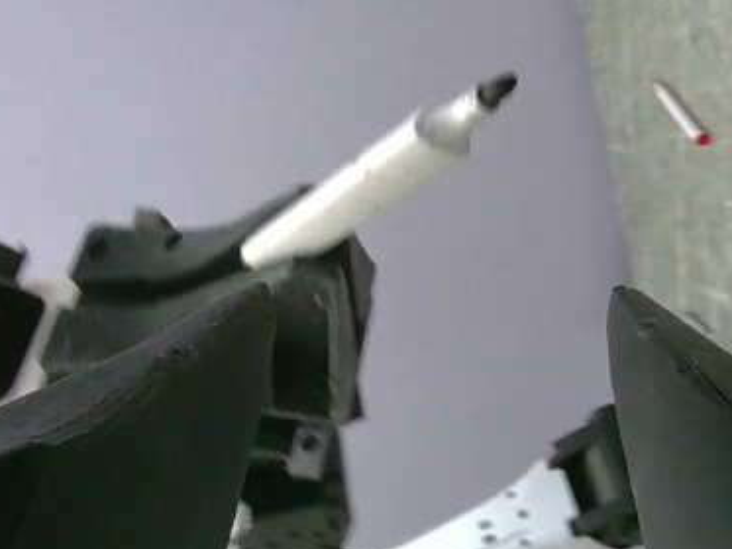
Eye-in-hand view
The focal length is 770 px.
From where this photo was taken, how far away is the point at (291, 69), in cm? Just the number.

78.5

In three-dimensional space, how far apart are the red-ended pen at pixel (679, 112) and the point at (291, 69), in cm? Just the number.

40.0

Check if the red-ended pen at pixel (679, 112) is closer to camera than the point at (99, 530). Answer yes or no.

no

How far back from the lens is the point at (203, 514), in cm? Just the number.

11.6

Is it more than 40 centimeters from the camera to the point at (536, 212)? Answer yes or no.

yes

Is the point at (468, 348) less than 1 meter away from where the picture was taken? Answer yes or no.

yes

